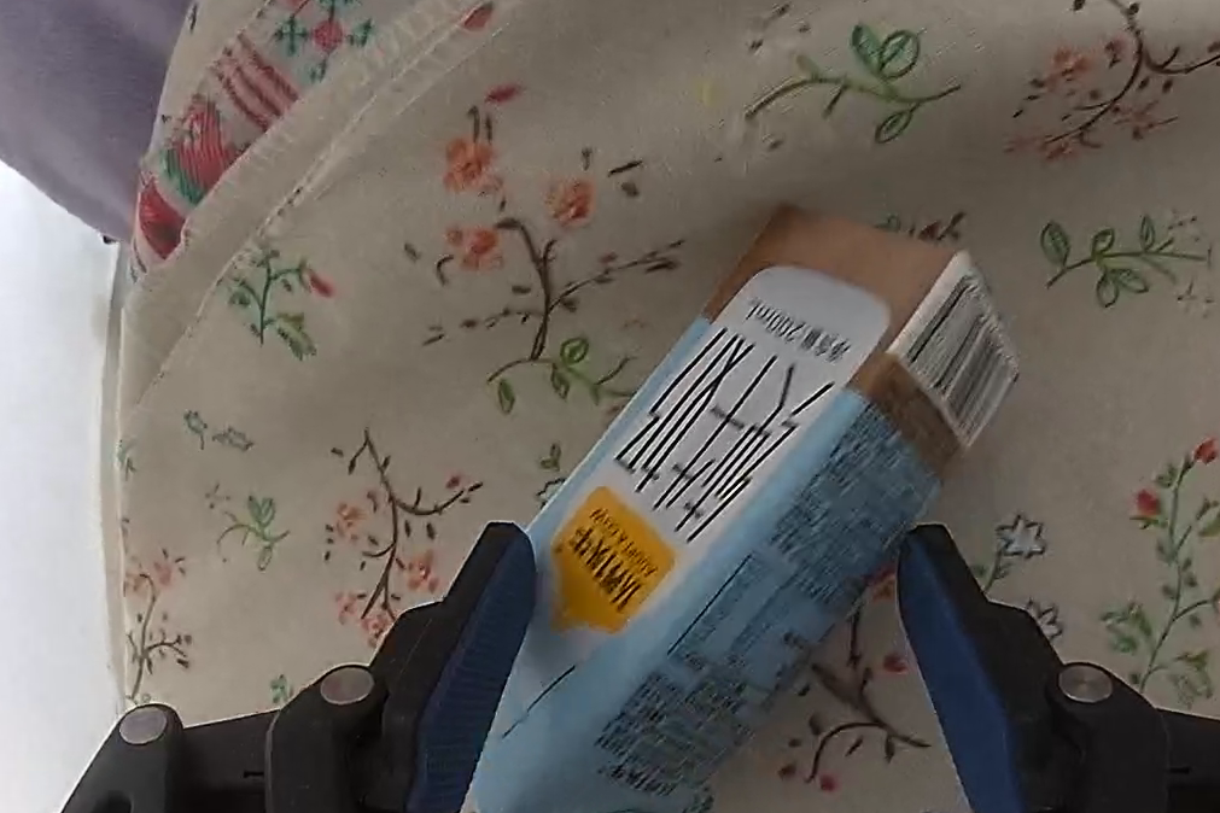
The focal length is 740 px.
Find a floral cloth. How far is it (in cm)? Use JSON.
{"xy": [1105, 210], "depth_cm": 15.8}
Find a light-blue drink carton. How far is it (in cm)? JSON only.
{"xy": [743, 501], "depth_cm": 10.3}
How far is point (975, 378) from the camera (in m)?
0.115
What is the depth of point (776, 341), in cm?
11.7
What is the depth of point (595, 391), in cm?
17.3
